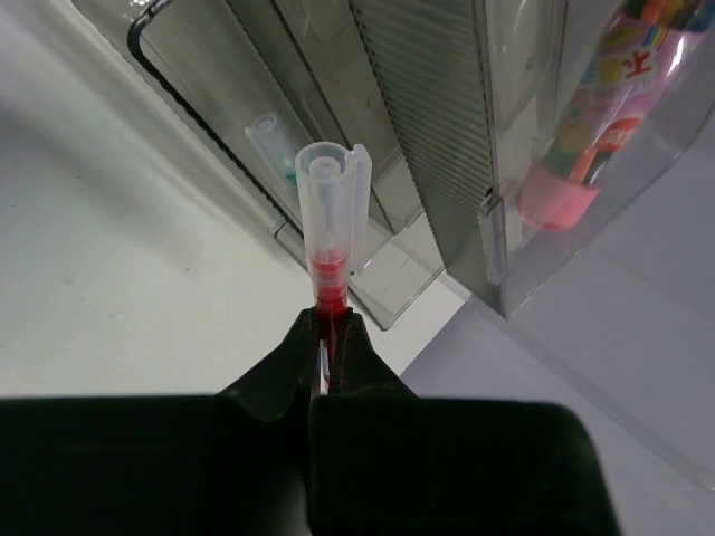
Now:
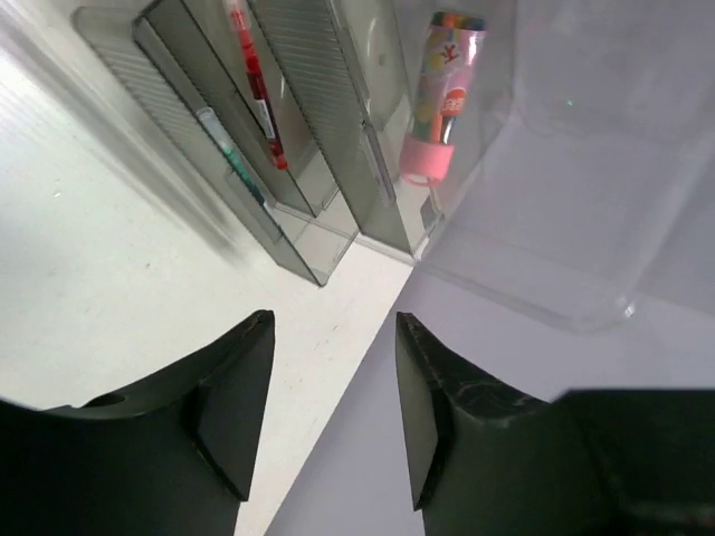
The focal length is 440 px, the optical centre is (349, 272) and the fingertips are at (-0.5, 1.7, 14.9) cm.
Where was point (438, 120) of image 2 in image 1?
[589, 154]
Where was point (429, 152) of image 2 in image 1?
[564, 193]
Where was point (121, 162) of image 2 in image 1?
[165, 159]
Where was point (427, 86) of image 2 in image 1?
[586, 104]
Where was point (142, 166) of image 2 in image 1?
[189, 162]
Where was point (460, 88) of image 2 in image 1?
[637, 116]
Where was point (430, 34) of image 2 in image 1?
[614, 26]
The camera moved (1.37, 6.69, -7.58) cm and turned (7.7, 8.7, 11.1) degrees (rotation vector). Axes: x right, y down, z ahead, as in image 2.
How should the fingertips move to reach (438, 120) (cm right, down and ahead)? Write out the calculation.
In image 1: (589, 154)
Lens distortion: small
Without the rotation = (589, 154) rotated by (-7.7, -8.7, -11.1) degrees = (484, 187)
Shift in y = 187 - 120 = 67 px
Pixels from centre = 187 - 272 = -85 px
Depth = (focal length × move down - pixels from centre × move ahead) / shift = (440 × 6.69 - (-85) × (-7.58)) / 67 = (2943.6 - 644.3) / 67 = 2299.3 / 67 = 34.3 cm
Right of the camera = (x - centre x) × depth / focal length = (438 - 349) × 34.3 / 440 = 6.9 cm
Down from the camera = (y - centre y) × depth / focal length = (120 - 272) × 34.3 / 440 = -11.8 cm
Offset = (right, down, depth) - fingertips = (6.9, -11.8, 34.3) - (-0.5, 1.7, 14.9) = (7.4, -13.5, 19.4) cm
Would closing now pinch that exact spot? no
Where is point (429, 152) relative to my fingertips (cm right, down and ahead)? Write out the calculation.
In image 1: (564, 193)
Lens distortion: small
Without the rotation = (564, 193) rotated by (-7.7, -8.7, -11.1) degrees = (472, 225)
Shift in y = 225 - 152 = 73 px
Pixels from centre = 225 - 272 = -47 px
Depth = (focal length × move down - pixels from centre × move ahead) / shift = (440 × 6.69 - (-47) × (-7.58)) / 73 = (2943.6 - 356.26) / 73 = 2587.34 / 73 = 35.4 cm
Right of the camera = (x - centre x) × depth / focal length = (429 - 349) × 35.4 / 440 = 6.4 cm
Down from the camera = (y - centre y) × depth / focal length = (152 - 272) × 35.4 / 440 = -9.7 cm
Offset = (right, down, depth) - fingertips = (6.4, -9.7, 35.4) - (-0.5, 1.7, 14.9) = (6.9, -11.4, 20.5) cm
Would closing now pinch that exact spot? no
